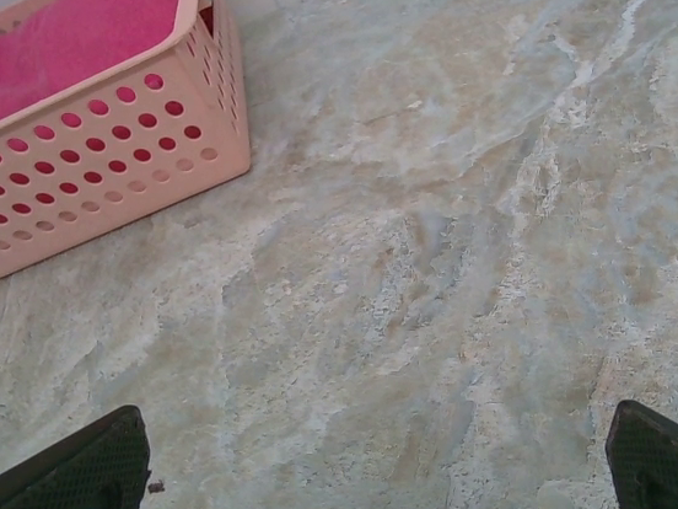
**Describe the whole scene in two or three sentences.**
A light pink plastic basket with round holes in its sides sits at the upper left, holding something bright pink that looks like soft fabric. It rests on a mottled, stone-patterned surface in grey, beige and pale blue. Two dark gripper fingers show at the lower left and lower right, with nothing between them but the bare surface.

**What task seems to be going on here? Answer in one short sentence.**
The gripper seems to be getting ready to handle the basket or the cloth in it.

**Please give the three-axis offset from the jaws to the spot located at column 82, row 30. (in millimeters) Use a full sentence.**
Measured from the fingertips in the gripper frame, the spot located at column 82, row 30 lies 172 mm to the left, 71 mm up and 240 mm forward.

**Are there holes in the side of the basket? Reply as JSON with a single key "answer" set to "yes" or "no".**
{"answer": "yes"}

